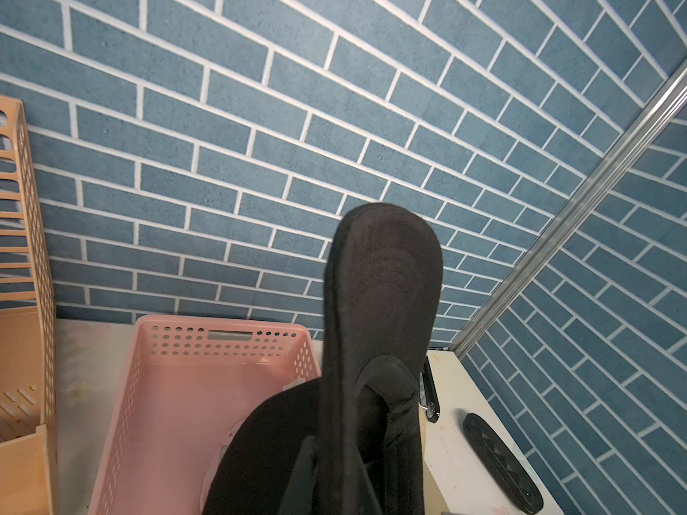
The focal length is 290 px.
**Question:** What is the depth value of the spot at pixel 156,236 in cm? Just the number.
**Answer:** 40.1

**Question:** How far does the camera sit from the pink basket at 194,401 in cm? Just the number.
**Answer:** 38.8

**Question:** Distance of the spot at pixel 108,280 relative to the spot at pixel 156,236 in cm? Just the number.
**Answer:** 10.4

